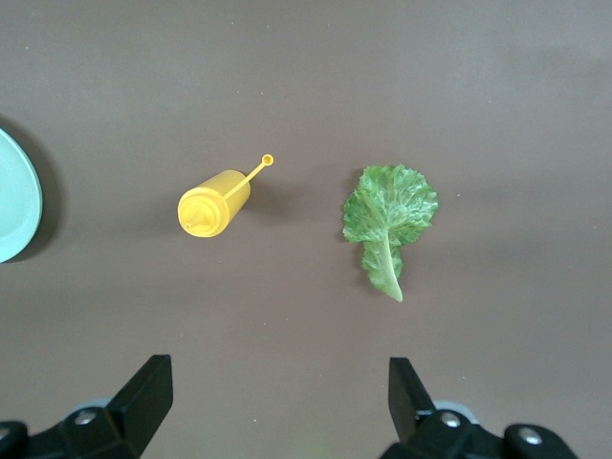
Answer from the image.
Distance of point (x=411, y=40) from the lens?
424 mm
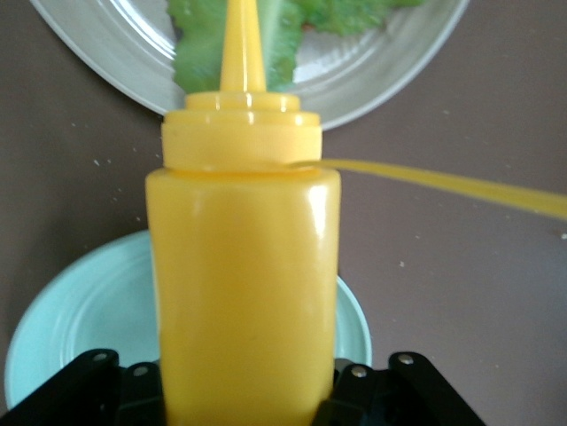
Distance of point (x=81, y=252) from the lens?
183 mm
